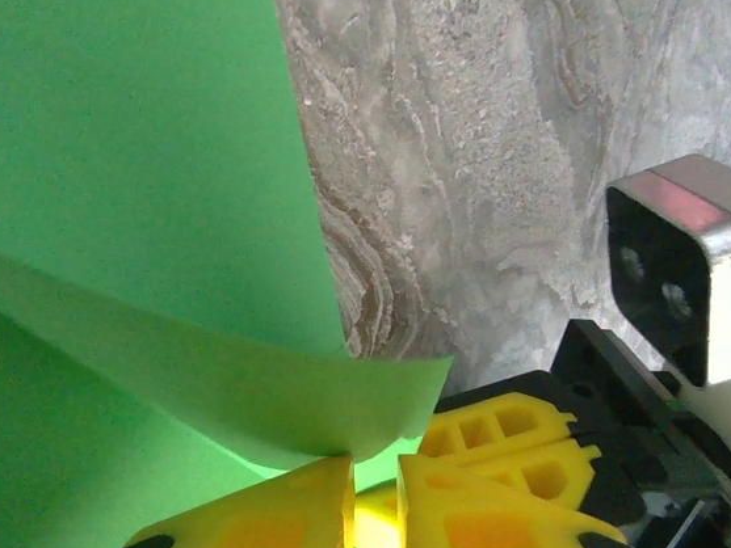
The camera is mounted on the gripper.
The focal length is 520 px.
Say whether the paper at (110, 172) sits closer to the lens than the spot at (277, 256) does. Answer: Yes
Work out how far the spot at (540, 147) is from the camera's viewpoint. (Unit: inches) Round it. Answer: I'd estimate 7 in.
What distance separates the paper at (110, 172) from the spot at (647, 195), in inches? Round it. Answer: Close to 4 in.
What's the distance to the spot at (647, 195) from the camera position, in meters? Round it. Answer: Looks like 0.12 m.
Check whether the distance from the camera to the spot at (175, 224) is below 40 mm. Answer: No
